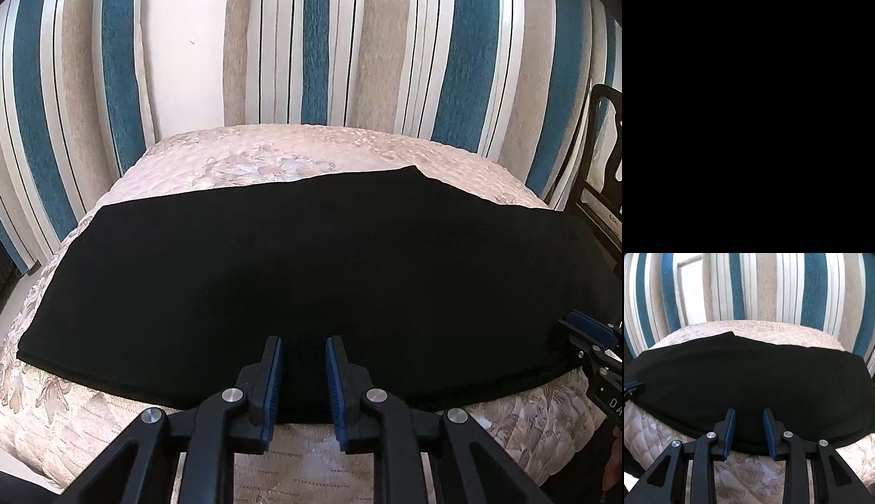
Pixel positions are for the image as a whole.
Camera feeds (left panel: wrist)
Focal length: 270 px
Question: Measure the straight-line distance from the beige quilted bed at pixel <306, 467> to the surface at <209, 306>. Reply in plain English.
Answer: That's roughly 0.091 m.

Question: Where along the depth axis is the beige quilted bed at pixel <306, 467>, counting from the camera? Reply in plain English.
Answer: The depth is 0.084 m.

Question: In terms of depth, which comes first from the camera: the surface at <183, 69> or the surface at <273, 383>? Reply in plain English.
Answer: That would be the surface at <273, 383>.

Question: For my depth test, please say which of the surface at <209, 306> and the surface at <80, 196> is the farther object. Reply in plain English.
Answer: That's the surface at <80, 196>.

